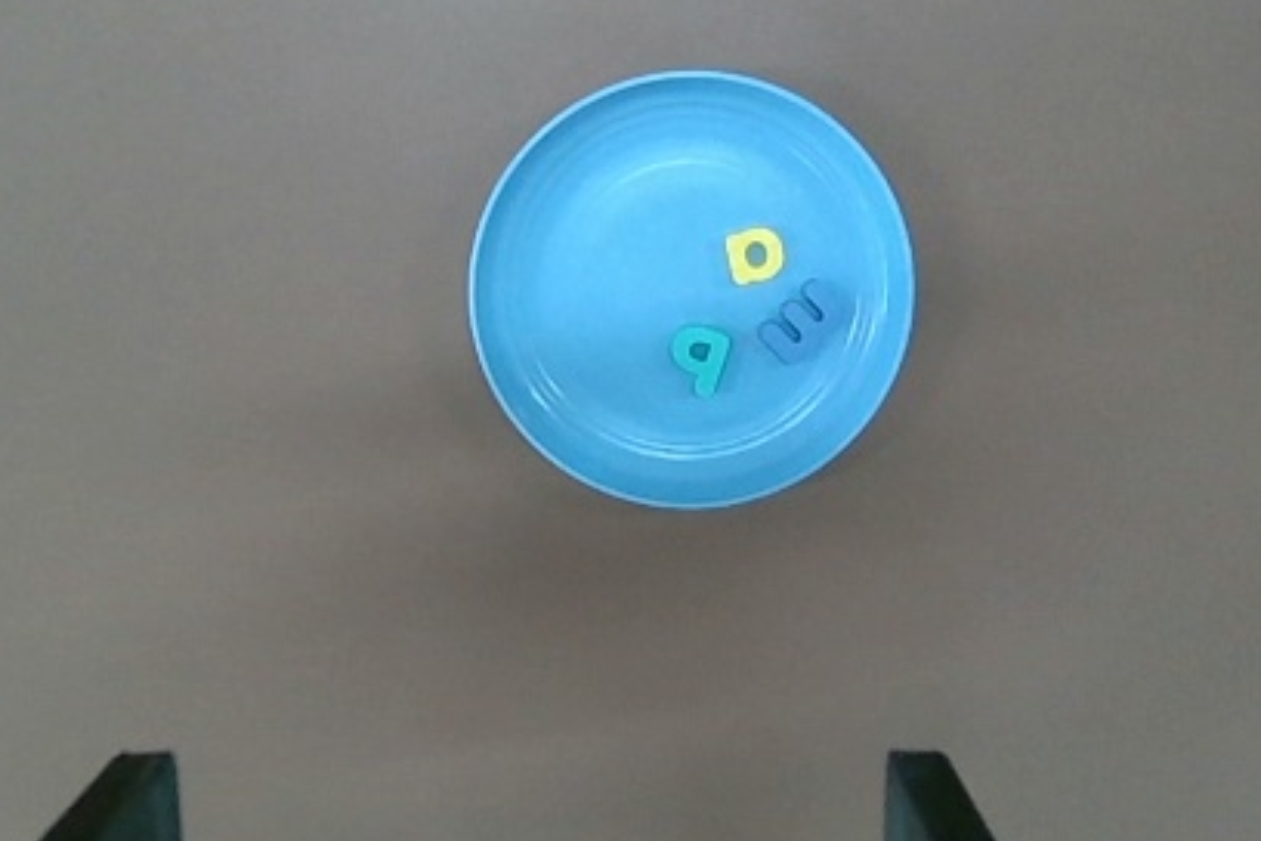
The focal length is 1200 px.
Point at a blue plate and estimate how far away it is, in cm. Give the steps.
Location: (687, 295)
Endpoints: (471, 289), (913, 289)
Size in the image = 913 − 471 = 442 px
Actual size ≈ 19.5 cm
Depth = focal length × actual size / size in the image = 1200 × 19.5 / 442 = 52.9 cm
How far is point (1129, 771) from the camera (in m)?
0.601
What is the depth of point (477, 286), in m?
0.528
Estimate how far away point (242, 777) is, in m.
0.602
